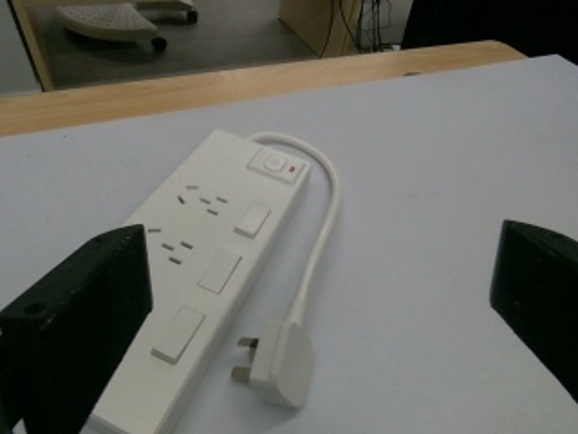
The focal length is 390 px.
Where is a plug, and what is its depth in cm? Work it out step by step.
Pixel: (279, 375)
Opposite edges: (265, 399), (285, 322)
Span in the image = sqrt((285 - 265)^2 + (399 - 322)^2) = 80 px
Actual span ≈ 3.8 cm
Distance from the camera = focal length * actual span / span in the image = 390 * 3.8 / 80 = 18.5 cm
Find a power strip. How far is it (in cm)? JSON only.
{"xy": [214, 214], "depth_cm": 25.8}
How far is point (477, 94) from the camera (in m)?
0.47
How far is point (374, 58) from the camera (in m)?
0.55
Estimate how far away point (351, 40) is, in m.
1.60
